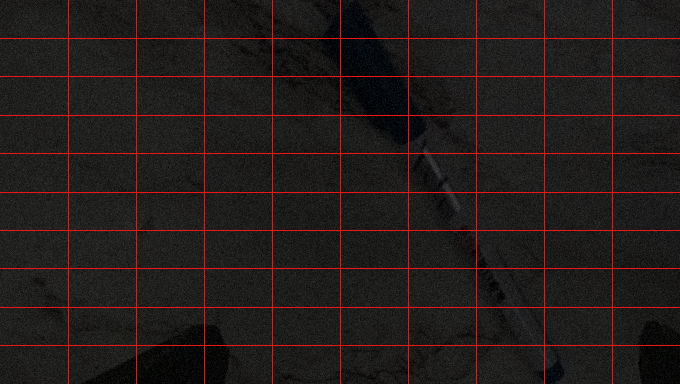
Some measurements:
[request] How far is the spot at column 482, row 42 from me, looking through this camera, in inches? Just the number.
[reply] 8.4
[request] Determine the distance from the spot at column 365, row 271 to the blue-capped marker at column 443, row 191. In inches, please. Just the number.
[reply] 1.5
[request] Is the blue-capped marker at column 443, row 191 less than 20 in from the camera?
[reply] yes
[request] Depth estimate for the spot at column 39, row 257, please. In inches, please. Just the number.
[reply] 8.8
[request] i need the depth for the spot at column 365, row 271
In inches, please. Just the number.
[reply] 9.0
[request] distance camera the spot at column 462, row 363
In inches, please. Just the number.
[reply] 9.3
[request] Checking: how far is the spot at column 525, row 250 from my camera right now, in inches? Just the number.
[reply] 9.0
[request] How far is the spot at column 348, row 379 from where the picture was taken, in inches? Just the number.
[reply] 9.3
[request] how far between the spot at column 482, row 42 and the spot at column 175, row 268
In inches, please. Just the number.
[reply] 4.6
